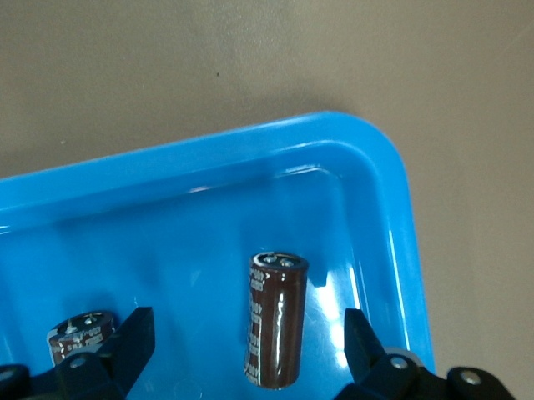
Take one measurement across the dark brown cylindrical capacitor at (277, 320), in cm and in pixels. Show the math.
True size ~ 2.5 cm
Edge pixels: (249, 319), (302, 322)
Size in pixels = sqrt((302 - 249)**2 + (322 - 319)**2) = 53 px
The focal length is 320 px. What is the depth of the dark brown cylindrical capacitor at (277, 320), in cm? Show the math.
Depth = focal length * true size / size in pixels = 320 * 2.5 / 53 = 15.1 cm
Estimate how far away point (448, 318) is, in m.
0.185
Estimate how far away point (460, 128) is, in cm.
17.2
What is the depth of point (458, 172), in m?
0.175
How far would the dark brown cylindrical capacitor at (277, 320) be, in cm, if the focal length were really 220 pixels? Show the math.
Depth = focal length * true size / size in pixels = 220 * 2.5 / 53 = 10.4 cm
